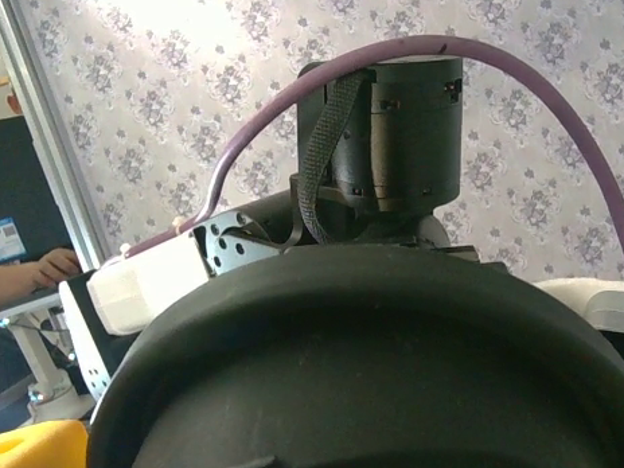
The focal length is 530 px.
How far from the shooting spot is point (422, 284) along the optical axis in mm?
59

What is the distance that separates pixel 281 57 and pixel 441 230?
19.98 inches

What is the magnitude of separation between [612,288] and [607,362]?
0.108 meters

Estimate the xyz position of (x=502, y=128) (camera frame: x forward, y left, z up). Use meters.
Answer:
(0.650, -0.240, 0.133)

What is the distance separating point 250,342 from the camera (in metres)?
0.065

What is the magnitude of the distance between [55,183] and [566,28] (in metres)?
0.703

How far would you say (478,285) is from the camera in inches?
2.34

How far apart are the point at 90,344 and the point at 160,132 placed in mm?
382

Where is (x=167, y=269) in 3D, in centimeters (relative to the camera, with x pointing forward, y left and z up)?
(35.4, 9.5, -2.4)

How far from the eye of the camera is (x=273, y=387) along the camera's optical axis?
59 millimetres

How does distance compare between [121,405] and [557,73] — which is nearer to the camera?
[121,405]

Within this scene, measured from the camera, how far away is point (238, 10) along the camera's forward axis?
0.683 metres

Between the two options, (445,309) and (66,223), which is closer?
(445,309)

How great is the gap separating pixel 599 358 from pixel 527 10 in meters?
0.665

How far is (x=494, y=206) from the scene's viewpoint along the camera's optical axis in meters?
0.670

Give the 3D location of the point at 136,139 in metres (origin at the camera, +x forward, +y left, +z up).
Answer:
(0.747, 0.243, 0.131)

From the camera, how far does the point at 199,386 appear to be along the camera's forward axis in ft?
0.218

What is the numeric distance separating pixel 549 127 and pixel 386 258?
2.155 feet

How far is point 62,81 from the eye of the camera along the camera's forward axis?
750 millimetres

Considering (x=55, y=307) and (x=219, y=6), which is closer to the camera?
(x=219, y=6)

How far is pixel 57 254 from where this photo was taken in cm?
91.1

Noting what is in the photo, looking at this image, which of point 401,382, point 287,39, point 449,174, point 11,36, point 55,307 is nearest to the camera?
point 401,382

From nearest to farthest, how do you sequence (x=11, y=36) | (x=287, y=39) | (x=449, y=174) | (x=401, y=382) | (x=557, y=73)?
(x=401, y=382)
(x=449, y=174)
(x=557, y=73)
(x=287, y=39)
(x=11, y=36)
